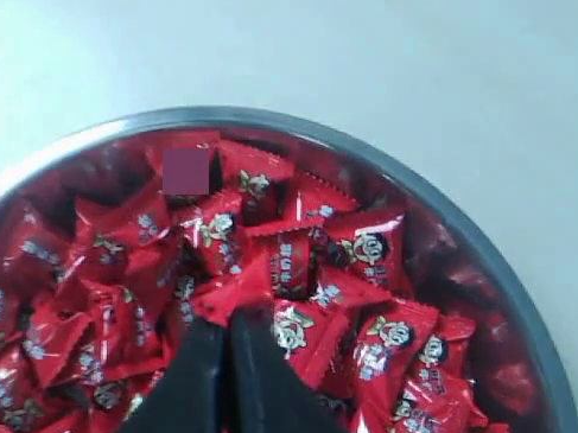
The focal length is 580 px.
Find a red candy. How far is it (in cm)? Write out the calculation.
Location: (394, 332)
Edge pixels: (359, 401), (410, 303)
Size in pixels = √((410 - 359)² + (401 - 303)²) = 110 px
Actual size ≈ 4.1 cm
Depth = focal length × actual size / size in pixels = 580 × 4.1 / 110 = 21.6 cm
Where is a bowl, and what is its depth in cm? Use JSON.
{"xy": [452, 261], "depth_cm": 21.2}
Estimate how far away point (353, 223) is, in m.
0.223
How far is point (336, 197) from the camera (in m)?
0.230
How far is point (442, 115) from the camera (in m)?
0.264
